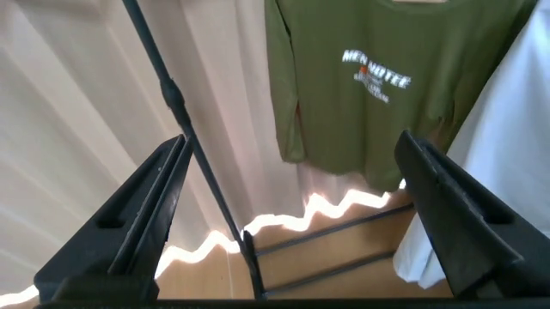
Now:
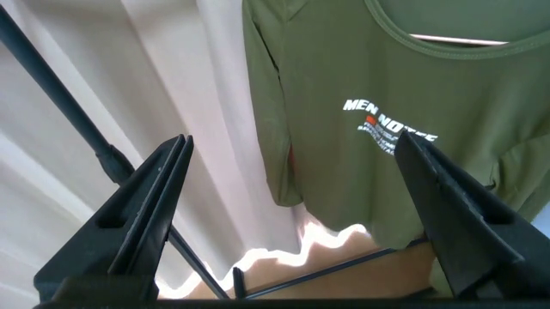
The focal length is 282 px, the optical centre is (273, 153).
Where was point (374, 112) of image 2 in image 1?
[365, 61]
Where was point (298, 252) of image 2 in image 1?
[302, 217]
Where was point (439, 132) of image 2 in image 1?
[412, 73]
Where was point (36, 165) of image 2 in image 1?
[95, 113]
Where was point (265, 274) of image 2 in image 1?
[272, 236]
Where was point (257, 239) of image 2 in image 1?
[265, 205]
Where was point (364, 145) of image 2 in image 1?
[358, 94]
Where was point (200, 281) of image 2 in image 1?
[216, 244]
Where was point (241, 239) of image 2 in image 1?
[251, 203]
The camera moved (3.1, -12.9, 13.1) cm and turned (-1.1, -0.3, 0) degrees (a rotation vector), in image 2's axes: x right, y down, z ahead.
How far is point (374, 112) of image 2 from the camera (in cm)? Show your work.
Match in image 1: (365, 61)
Lens distortion: small
Without the rotation = (365, 61) rotated by (1.1, 0.3, 0) degrees = (367, 55)
Parallax in y = 55 - 112 = -57 px
Pixels from centre = 55 - 153 = -98 px
Depth = (focal length * move down - pixels from centre * move ahead) / parallax = (282 * (-12.9) - (-98) * 13.1) / (-57) = (-3637.8 - (-1283.8)) / (-57) = -2354 / (-57) = 41.3 cm
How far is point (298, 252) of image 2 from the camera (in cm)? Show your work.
Match in image 1: (302, 217)
Lens distortion: small
Without the rotation = (302, 217) rotated by (1.1, 0.3, 0) degrees = (303, 211)
Parallax in y = 211 - 252 = -41 px
Pixels from centre = 211 - 153 = 58 px
Depth = (focal length * move down - pixels from centre * move ahead) / parallax = (282 * (-12.9) - 58 * 13.1) / (-41) = (-3637.8 - 759.8) / (-41) = -4397.6 / (-41) = 107.3 cm
